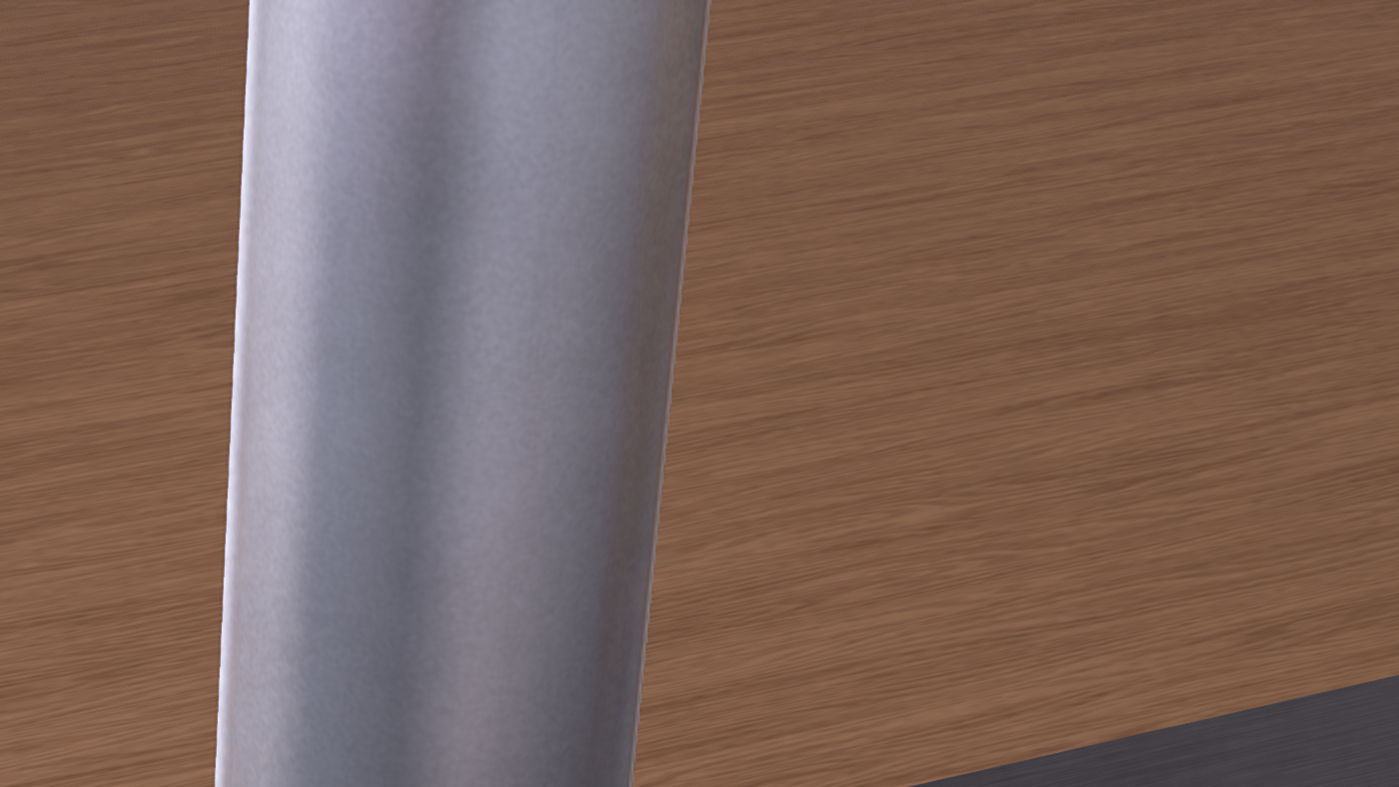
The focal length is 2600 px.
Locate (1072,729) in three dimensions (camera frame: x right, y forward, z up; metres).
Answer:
(0.288, 2.008, -0.260)

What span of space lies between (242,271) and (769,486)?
6.832 feet

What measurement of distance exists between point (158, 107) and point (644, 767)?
157.1 centimetres

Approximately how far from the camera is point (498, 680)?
27.9 cm

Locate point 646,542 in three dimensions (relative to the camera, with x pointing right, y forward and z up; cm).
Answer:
(-0.6, 28.9, -1.7)

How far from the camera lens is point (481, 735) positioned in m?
0.280

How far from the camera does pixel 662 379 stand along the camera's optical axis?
283 mm

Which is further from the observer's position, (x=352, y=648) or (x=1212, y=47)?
(x=1212, y=47)

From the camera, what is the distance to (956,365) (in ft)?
8.415

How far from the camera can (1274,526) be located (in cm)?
227.0

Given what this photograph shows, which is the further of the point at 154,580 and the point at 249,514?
the point at 154,580

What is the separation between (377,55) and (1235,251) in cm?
260.0

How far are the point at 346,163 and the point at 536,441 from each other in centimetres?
3.5

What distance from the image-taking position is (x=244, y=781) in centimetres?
29.2

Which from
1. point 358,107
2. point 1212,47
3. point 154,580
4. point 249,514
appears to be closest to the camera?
point 358,107

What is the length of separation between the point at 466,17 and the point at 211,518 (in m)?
2.129

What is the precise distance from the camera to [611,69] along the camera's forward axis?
0.859 feet

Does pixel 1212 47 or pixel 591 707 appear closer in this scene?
pixel 591 707

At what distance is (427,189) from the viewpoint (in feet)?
0.854

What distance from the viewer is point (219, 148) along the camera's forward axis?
3135 millimetres

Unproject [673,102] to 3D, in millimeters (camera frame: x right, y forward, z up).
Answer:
(-3, 271, 30)

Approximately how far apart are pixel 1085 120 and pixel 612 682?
9.525 feet

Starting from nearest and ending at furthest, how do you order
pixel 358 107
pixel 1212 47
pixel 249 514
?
pixel 358 107 → pixel 249 514 → pixel 1212 47
